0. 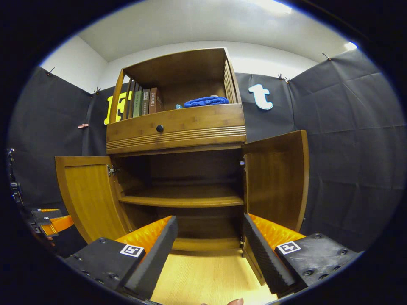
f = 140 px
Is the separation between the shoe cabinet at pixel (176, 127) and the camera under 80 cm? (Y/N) Y
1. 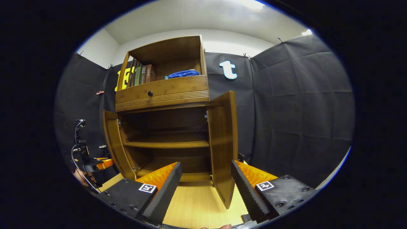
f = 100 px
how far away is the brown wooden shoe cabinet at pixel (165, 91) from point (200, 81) Around 16.8 cm
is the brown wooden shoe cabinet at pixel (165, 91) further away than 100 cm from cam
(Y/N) N
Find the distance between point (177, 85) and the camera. Around 42.8 cm
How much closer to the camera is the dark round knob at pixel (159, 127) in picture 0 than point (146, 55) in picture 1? 16.4 cm
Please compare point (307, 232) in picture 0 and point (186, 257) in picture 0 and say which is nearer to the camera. Point (186, 257) in picture 0
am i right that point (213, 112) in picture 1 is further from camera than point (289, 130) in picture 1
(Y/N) N
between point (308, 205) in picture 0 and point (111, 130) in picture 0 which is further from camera Point (308, 205) in picture 0
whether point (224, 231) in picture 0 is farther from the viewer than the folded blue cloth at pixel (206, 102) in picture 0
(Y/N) Y
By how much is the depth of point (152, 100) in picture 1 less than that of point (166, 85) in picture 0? 35.0 cm
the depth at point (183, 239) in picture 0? Around 55.1 cm
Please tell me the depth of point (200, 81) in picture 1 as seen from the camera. Around 43.7 cm
